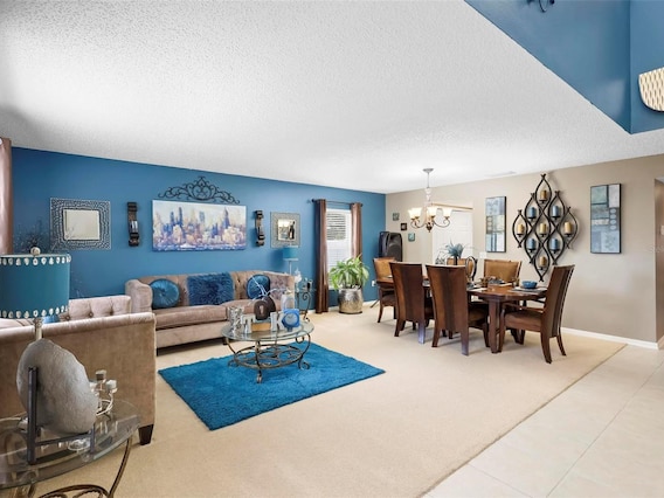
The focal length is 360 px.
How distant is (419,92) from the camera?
2.64 meters

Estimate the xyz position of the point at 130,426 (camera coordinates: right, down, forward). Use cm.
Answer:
(-86, 75, 149)

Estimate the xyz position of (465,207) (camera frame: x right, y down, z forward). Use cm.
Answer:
(313, -98, 865)

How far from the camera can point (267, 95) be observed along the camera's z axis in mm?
2634

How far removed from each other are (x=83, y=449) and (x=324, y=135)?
309cm

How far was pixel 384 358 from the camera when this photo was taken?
155 inches

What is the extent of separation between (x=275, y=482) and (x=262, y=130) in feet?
9.36

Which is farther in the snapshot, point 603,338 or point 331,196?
point 331,196

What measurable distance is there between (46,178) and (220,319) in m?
2.62

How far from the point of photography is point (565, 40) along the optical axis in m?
2.59

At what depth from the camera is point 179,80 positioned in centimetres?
236

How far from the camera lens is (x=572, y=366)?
376 cm

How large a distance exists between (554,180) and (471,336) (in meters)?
2.56

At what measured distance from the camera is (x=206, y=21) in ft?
5.76

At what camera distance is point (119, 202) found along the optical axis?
15.0 ft

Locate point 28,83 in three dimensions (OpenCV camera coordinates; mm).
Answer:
(-2042, -1113, 2336)

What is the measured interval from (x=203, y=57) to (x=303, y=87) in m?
0.69

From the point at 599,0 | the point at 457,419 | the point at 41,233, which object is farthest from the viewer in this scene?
the point at 41,233

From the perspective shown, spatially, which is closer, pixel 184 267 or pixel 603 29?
pixel 603 29

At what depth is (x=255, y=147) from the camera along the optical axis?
405cm

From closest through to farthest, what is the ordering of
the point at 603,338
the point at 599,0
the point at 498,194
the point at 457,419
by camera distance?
the point at 457,419, the point at 599,0, the point at 603,338, the point at 498,194

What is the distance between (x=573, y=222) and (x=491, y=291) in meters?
2.03

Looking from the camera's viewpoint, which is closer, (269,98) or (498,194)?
(269,98)
